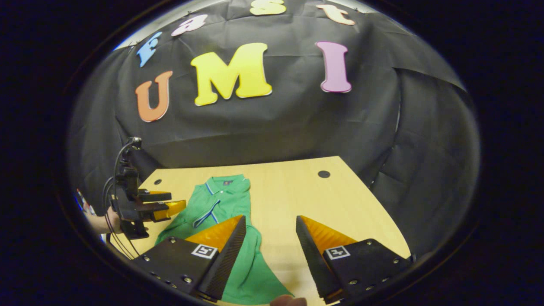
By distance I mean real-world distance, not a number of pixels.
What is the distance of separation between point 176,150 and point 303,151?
67.3cm

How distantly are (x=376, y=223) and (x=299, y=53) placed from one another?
0.759 m

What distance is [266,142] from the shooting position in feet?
2.068

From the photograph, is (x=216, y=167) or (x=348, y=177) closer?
(x=348, y=177)

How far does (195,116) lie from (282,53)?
50.7 cm

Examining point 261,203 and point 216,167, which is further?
point 216,167

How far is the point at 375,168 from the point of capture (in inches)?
27.68

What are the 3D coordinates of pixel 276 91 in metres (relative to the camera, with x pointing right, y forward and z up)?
(0.020, 0.522, 0.288)

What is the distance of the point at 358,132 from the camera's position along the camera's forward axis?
0.600 meters

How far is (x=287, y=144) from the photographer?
0.639 metres

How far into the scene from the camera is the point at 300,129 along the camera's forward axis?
1.971 ft

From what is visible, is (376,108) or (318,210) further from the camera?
(376,108)

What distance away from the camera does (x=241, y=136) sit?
608mm

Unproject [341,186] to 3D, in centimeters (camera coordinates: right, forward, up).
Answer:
(25.7, 45.2, -13.9)

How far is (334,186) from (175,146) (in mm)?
786

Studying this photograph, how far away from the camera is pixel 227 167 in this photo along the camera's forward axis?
657 millimetres

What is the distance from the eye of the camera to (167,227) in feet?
0.927

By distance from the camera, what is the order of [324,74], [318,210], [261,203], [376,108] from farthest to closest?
[376,108] → [324,74] → [261,203] → [318,210]

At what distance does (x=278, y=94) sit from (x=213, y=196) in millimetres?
518

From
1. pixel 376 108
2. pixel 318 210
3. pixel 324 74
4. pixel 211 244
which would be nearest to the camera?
pixel 211 244

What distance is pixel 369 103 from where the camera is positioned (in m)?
0.518

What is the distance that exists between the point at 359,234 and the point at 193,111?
2.676ft

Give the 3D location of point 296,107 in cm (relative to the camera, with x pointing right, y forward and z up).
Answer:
(10.3, 55.2, 21.8)
